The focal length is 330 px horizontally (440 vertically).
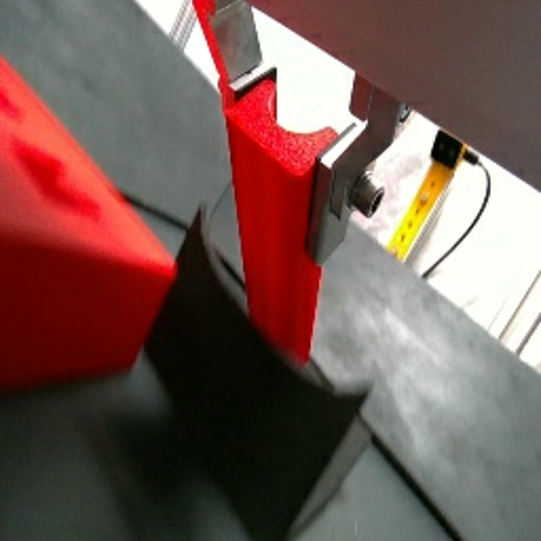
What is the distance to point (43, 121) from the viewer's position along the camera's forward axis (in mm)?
208

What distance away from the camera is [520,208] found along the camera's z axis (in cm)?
49.7

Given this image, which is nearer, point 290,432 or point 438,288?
point 290,432

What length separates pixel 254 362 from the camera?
0.518 ft

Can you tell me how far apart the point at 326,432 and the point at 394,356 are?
28.0 cm

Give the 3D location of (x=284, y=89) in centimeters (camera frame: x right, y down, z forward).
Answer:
(4.5, -30.5, 73.3)

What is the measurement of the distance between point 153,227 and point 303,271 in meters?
0.297

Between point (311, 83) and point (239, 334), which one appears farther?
point (311, 83)

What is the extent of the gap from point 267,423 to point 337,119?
60.3cm

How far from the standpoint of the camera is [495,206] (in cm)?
51.2

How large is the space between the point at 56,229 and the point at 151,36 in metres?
0.399

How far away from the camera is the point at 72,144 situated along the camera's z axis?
0.214 metres

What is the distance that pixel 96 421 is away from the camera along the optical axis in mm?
140

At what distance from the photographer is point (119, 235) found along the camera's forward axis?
0.507 feet

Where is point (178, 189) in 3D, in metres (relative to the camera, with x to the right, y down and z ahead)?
(-0.119, -0.087, 0.460)

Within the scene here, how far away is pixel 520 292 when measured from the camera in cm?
45.6

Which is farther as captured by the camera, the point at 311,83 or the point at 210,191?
the point at 311,83
